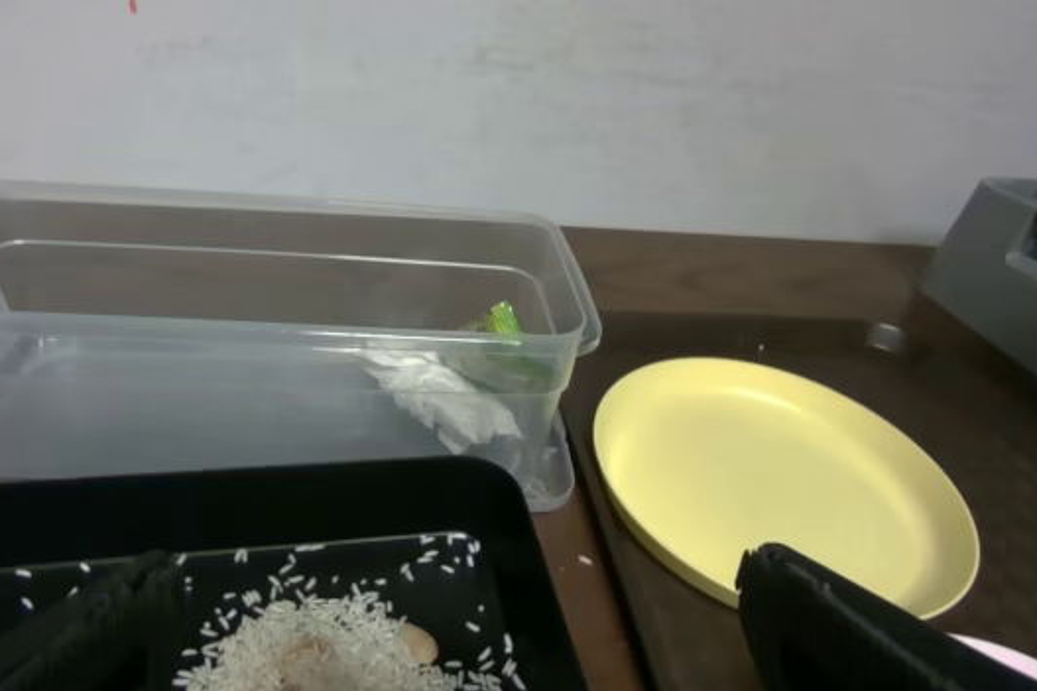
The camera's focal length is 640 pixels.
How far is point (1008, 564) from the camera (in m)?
0.309
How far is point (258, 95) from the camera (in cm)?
51.9
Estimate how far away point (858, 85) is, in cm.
55.5
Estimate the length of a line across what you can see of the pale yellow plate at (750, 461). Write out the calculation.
Actual span ≈ 17.4 cm
Edge pixels: (605, 472), (960, 498)
Apparent span = √((960 - 605)² + (498 - 472)²) = 356 px
